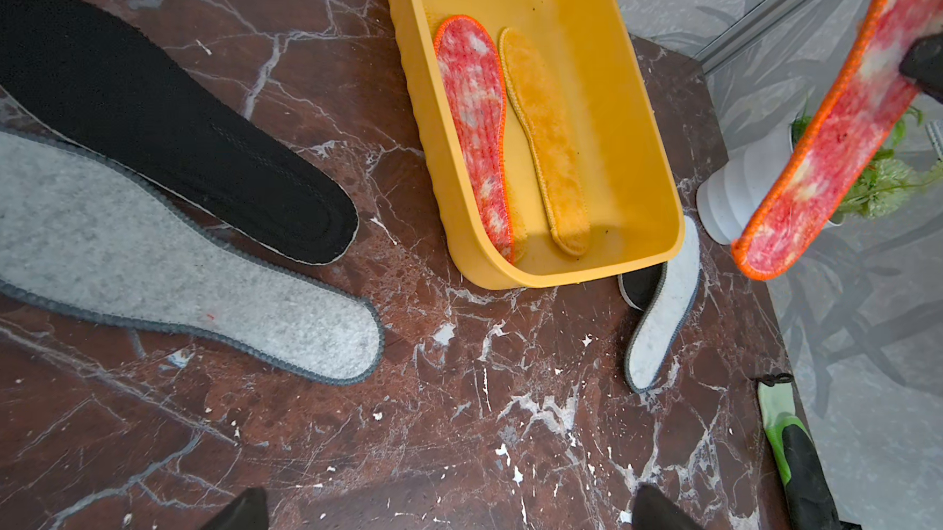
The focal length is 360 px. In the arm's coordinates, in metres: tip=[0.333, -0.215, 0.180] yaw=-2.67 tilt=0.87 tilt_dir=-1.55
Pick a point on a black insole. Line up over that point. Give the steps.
Black insole: pixel (73, 63)
Going straight down, the gripper lands at: (335, 452)
Offset right in the picture ≈ -0.170 m
Offset up in the picture ≈ 0.206 m
Picture right, in the arm's axes = (cos(yaw), sin(yaw)) = (cos(-2.67), sin(-2.67)) = (-0.891, -0.454)
Picture up, in the arm's axes = (-sin(yaw), cos(yaw)) = (0.454, -0.891)
Move = offset right × picture right + offset up × picture up = -0.170 × (-0.891, -0.454) + 0.206 × (0.454, -0.891) = (0.245, -0.106) m
Target = tip + move = (0.333, -0.215) + (0.245, -0.106) = (0.578, -0.321) m
Distance to move = √(0.245² + (-0.106)²) = 0.267 m
Lined up to begin with (within 0.02 m)? 0.267 ≥ 0.02, so no
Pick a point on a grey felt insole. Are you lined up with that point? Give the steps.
Grey felt insole: pixel (55, 226)
Going straight down, the gripper lands at: (335, 452)
Offset right in the picture ≈ -0.157 m
Offset up in the picture ≈ 0.112 m
Picture right, in the arm's axes = (cos(yaw), sin(yaw)) = (cos(-2.67), sin(-2.67)) = (-0.891, -0.454)
Picture up, in the arm's axes = (-sin(yaw), cos(yaw)) = (0.454, -0.891)
Move = offset right × picture right + offset up × picture up = -0.157 × (-0.891, -0.454) + 0.112 × (0.454, -0.891) = (0.191, -0.029) m
Target = tip + move = (0.333, -0.215) + (0.191, -0.029) = (0.524, -0.244) m
Distance to move = √(0.191² + (-0.029)²) = 0.193 m
Lined up (within 0.02 m)? 0.193 ≥ 0.02, so no
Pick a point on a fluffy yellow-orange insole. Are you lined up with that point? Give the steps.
Fluffy yellow-orange insole: pixel (535, 94)
Going straight down, the gripper lands at: (335, 452)
Offset right in the picture ≈ 0.166 m
Offset up in the picture ≈ 0.321 m
Picture right, in the arm's axes = (cos(yaw), sin(yaw)) = (cos(-2.67), sin(-2.67)) = (-0.891, -0.454)
Picture up, in the arm's axes = (-sin(yaw), cos(yaw)) = (0.454, -0.891)
Move = offset right × picture right + offset up × picture up = 0.166 × (-0.891, -0.454) + 0.321 × (0.454, -0.891) = (-0.002, -0.361) m
Target = tip + move = (0.333, -0.215) + (-0.002, -0.361) = (0.331, -0.576) m
Distance to move = √((-0.002)² + (-0.361)²) = 0.361 m
Lined up (within 0.02 m)? 0.361 ≥ 0.02, so no
